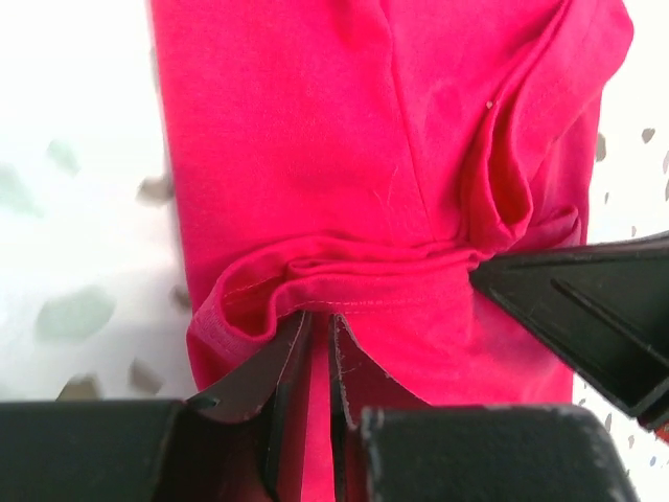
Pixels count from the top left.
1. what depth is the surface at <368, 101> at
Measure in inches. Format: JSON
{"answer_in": 5.8}
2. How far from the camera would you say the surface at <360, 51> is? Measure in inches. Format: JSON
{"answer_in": 5.6}
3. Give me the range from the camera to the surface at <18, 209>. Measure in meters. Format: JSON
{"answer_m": 0.104}
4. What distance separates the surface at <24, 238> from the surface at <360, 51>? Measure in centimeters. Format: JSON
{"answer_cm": 11.7}
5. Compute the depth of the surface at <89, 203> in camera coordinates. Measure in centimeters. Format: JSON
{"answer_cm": 11.2}
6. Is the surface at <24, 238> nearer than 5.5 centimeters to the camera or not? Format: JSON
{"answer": false}
